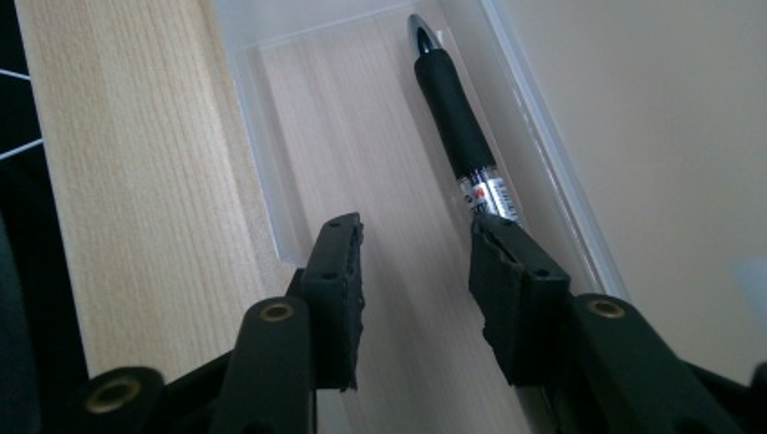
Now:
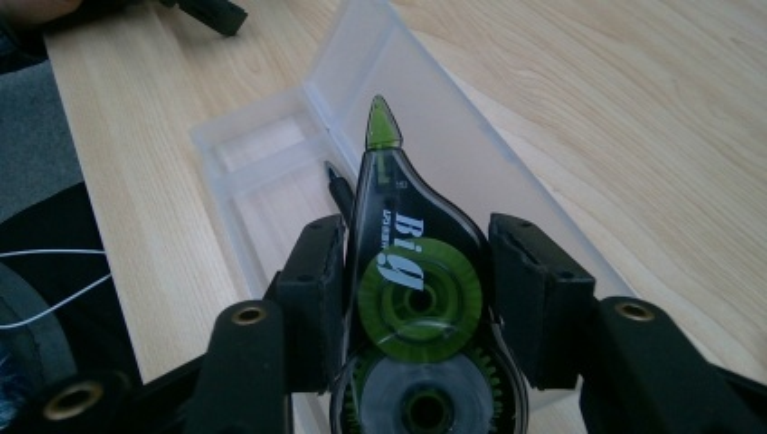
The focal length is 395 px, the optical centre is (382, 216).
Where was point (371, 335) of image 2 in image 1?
moved
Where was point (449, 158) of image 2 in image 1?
[653, 50]
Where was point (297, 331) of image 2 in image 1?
on the gripper
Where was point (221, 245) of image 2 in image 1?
[237, 125]
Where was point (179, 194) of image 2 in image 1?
[173, 19]
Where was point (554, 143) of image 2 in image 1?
out of view
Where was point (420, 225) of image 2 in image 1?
moved
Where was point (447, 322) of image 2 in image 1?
out of view
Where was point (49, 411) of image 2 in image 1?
on the gripper
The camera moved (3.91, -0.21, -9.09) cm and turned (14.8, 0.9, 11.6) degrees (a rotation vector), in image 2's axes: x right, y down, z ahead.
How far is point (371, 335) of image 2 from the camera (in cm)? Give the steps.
Same point in image 1: it moved, so can't triangulate
Depth: about 8.5 cm
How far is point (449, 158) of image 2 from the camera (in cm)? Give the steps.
Same point in image 1: (653, 50)
Lens distortion: small
With the camera's turn undone = (653, 50) rotated by (-14.8, -0.9, -11.6) degrees = (597, 116)
Disparity in x = 597 - 449 = 148 px
Pixels from centre = 597 - 382 = 215 px
Depth = (focal length * move right - pixels from centre * move ahead) / disparity = (395 * 3.91 - 215 * (-9.09)) / 148 = (1544.45 - (-1954.35)) / 148 = 3498.8 / 148 = 23.6 cm
